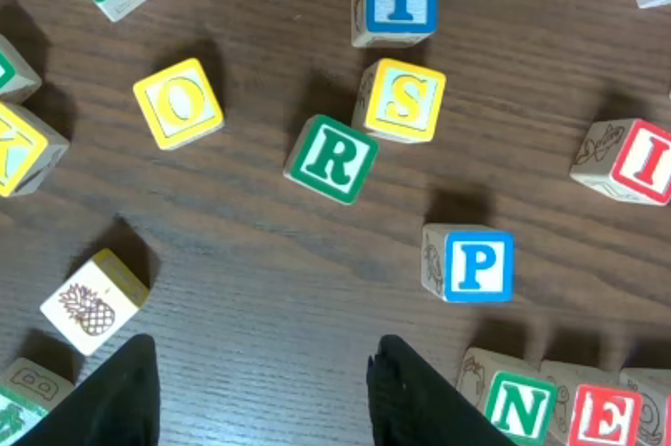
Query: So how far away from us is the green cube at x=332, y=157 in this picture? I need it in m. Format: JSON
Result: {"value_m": 0.227}
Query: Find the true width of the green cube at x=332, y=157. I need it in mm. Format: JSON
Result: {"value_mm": 33}
